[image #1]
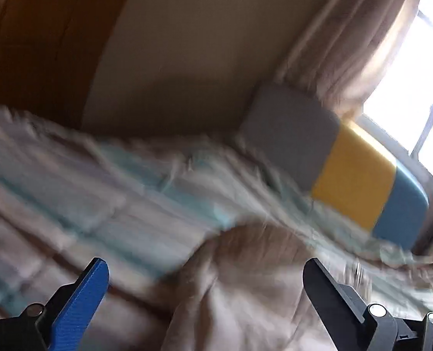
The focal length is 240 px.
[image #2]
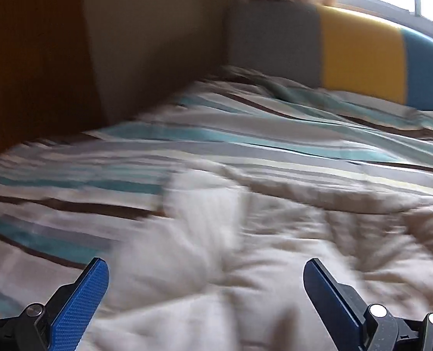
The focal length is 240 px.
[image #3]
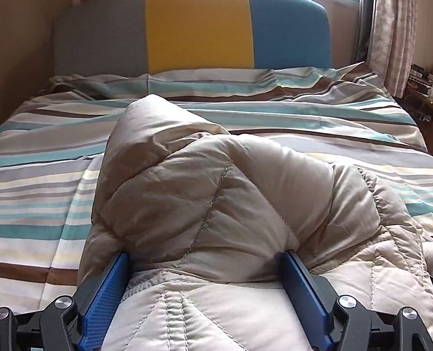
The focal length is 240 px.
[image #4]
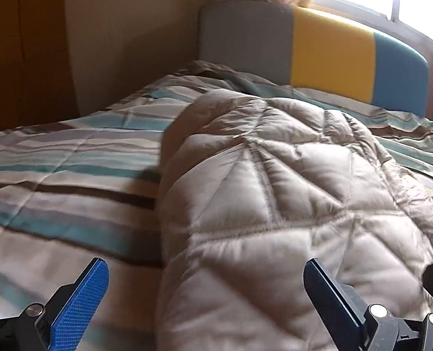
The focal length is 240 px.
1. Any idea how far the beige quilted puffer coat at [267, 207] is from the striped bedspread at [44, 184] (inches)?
13.4
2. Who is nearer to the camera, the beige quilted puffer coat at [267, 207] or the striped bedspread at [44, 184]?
beige quilted puffer coat
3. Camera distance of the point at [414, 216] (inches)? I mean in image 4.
5.7
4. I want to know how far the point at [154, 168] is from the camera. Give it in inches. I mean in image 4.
13.6
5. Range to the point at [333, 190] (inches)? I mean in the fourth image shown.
5.9
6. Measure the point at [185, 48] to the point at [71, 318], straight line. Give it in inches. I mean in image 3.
33.3
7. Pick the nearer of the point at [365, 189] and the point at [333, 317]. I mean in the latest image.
point at [333, 317]
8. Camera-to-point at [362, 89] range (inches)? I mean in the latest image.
32.8
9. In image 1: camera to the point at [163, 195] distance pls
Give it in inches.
17.0
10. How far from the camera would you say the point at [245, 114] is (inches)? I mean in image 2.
22.4
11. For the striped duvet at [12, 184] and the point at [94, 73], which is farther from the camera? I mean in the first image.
point at [94, 73]
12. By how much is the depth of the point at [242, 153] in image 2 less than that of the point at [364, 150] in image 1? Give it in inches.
20.4
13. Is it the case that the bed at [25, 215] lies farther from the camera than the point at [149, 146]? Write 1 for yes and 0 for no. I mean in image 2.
0
